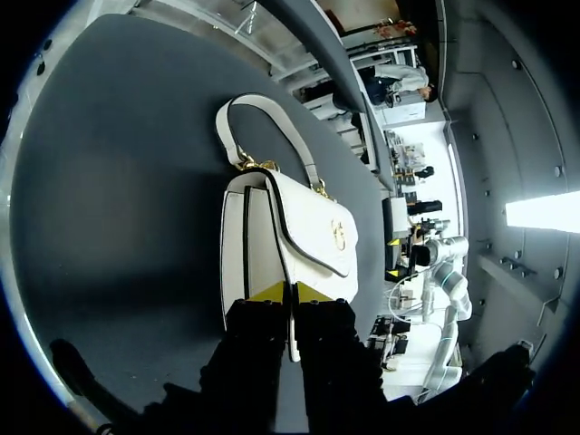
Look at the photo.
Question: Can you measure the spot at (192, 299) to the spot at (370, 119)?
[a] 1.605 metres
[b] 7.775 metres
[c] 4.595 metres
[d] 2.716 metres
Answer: a

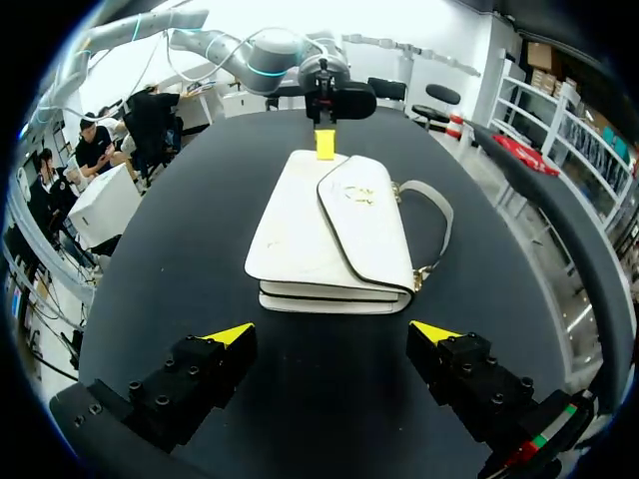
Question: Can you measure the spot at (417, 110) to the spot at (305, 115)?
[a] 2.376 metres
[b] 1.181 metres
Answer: b

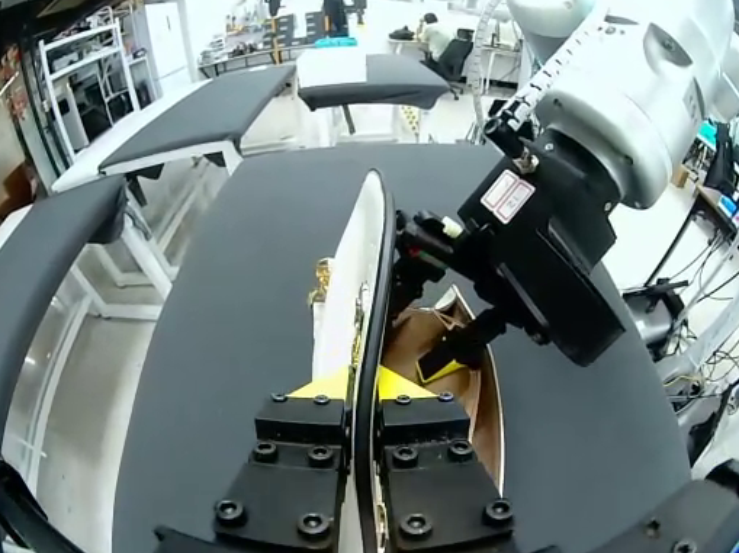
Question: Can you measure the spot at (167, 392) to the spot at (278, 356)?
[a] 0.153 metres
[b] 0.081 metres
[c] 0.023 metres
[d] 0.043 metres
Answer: a

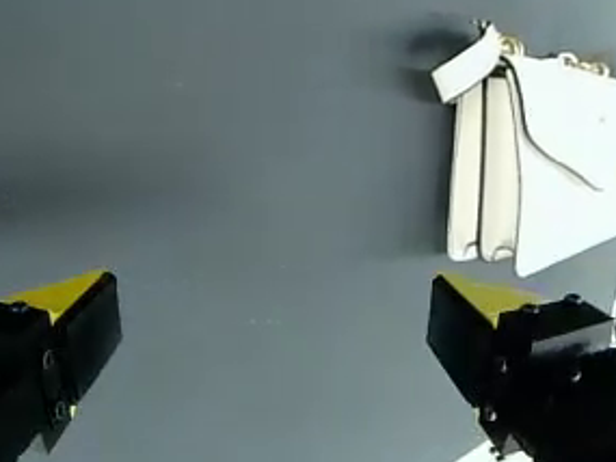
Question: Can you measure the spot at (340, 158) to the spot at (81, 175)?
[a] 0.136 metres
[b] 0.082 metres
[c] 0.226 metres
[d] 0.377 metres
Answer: a

